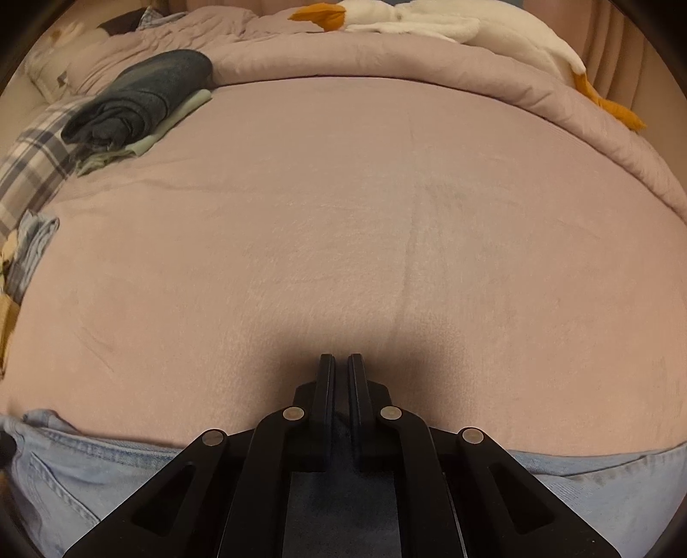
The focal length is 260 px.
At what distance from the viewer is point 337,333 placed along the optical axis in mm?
119

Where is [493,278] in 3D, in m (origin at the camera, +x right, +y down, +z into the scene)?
(0.085, -0.009, 0.130)

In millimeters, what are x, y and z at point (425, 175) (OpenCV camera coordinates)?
(62, -87, 174)

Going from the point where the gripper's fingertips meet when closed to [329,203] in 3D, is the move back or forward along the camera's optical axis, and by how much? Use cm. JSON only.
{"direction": "forward", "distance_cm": 3.2}

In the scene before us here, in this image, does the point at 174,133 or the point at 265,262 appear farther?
the point at 174,133

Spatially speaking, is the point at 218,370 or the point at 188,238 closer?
the point at 218,370

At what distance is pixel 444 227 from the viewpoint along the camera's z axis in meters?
0.149

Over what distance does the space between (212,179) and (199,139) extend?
108 millimetres

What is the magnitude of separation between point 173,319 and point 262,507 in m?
0.117

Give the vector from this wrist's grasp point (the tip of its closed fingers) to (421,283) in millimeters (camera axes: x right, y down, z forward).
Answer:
(39, -42, 1)

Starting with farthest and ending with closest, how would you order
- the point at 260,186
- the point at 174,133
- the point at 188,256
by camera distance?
1. the point at 174,133
2. the point at 260,186
3. the point at 188,256

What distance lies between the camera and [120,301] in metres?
0.131

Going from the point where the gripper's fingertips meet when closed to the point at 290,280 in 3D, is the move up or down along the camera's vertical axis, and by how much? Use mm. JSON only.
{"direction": "up", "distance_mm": 44}

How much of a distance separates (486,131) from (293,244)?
0.249 m

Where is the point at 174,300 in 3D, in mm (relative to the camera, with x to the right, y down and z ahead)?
(-95, 3, 130)

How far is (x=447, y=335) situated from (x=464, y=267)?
4.2cm

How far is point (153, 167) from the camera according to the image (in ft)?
0.699

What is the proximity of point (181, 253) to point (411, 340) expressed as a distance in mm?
145

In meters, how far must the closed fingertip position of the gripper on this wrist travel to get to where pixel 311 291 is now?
0.041

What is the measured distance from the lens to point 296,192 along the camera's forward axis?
0.168 m

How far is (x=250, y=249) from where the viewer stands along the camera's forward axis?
0.476 feet

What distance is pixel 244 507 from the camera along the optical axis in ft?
0.130

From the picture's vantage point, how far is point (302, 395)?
90mm

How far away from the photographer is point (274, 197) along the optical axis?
16.6 cm

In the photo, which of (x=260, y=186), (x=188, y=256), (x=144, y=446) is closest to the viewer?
(x=144, y=446)

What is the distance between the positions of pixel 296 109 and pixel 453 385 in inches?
11.95

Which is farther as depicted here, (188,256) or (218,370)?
(188,256)
